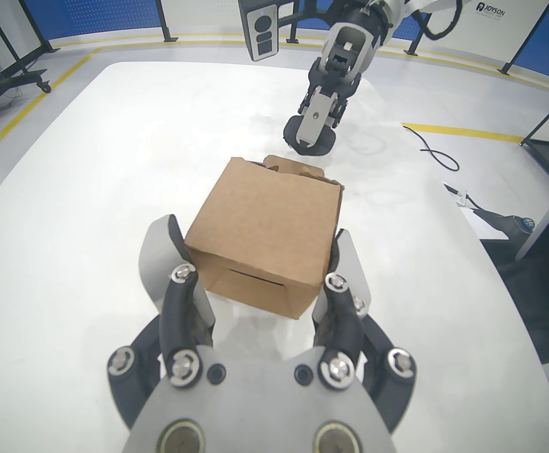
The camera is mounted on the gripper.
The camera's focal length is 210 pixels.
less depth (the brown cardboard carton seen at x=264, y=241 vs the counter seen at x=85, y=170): brown cardboard carton
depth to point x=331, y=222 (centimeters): 12.4
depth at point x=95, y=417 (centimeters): 12.6
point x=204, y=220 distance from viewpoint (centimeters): 12.0
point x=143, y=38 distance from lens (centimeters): 221.6
